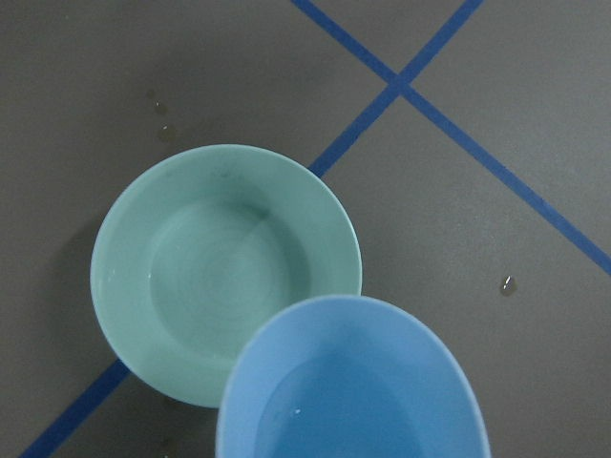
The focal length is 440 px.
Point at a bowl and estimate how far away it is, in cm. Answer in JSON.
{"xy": [227, 234], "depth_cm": 24.2}
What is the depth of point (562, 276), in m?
0.28
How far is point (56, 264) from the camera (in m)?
0.23
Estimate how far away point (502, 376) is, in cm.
25.3
